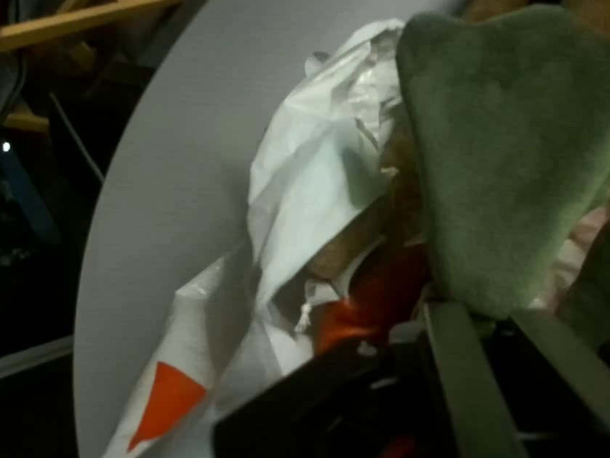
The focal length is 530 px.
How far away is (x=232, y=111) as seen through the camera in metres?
0.406

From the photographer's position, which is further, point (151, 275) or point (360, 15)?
point (151, 275)

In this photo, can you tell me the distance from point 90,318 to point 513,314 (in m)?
0.492

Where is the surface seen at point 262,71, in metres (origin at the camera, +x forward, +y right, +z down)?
(0.386, -0.029, -0.111)

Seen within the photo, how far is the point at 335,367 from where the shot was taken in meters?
0.110

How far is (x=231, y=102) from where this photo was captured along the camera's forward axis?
40.6cm

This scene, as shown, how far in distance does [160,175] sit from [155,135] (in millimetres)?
33

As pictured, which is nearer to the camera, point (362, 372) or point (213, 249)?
point (362, 372)

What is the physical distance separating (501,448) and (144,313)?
46.1 centimetres

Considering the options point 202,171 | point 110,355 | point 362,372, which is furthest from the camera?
point 110,355

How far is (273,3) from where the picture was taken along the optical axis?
0.373 m

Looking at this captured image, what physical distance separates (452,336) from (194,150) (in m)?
0.350

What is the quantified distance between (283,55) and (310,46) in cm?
2.2

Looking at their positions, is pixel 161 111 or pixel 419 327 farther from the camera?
pixel 161 111

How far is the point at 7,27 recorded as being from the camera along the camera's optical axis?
1.392 meters

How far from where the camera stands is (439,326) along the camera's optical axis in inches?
4.76

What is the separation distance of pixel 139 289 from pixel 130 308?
25mm

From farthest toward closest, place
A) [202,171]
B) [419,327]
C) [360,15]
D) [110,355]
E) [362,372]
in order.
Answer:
1. [110,355]
2. [202,171]
3. [360,15]
4. [419,327]
5. [362,372]

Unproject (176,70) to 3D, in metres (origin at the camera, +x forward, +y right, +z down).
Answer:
(0.431, -0.098, -0.123)

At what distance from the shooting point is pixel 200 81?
1.377 ft

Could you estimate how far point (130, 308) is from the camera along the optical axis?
512 mm

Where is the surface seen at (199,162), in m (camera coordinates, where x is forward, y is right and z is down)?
(0.433, -0.082, -0.052)

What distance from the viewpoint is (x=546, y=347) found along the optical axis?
117 mm
